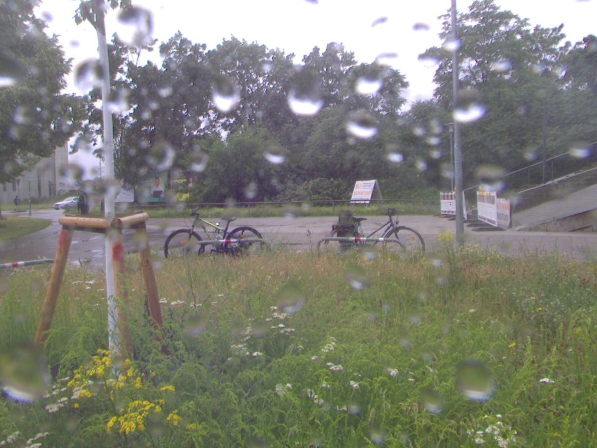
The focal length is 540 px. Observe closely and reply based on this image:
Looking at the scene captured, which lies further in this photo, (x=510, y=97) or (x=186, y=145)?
(x=186, y=145)

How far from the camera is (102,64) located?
3.24 meters

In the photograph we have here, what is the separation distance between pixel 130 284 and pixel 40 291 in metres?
1.26

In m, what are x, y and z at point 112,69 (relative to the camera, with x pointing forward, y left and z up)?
(3.19, 1.15, 0.91)

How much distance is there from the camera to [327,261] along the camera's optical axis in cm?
771

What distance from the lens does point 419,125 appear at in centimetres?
4441

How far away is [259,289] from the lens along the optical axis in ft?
21.6

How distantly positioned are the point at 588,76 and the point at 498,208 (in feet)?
88.7

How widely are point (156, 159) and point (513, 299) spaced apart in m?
44.8

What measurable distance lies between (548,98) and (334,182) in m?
16.2

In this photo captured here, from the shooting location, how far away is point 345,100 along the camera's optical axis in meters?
47.6

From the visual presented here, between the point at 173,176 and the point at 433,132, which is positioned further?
the point at 173,176

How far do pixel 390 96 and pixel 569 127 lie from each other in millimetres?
13823

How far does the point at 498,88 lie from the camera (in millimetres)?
42052

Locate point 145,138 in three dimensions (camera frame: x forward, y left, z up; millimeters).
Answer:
(47558, 13909, 7484)

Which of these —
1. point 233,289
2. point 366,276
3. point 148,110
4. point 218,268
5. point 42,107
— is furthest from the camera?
point 148,110

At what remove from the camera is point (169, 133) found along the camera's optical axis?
46.7 m

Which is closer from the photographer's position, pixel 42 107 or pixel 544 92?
pixel 42 107

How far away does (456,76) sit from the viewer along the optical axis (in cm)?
870

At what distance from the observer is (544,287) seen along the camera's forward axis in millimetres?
5650

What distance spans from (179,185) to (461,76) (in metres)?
35.2

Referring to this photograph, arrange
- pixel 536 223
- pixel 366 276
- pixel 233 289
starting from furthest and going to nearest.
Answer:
pixel 536 223, pixel 366 276, pixel 233 289

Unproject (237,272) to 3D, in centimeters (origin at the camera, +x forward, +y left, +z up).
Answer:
(747, 86, -64)
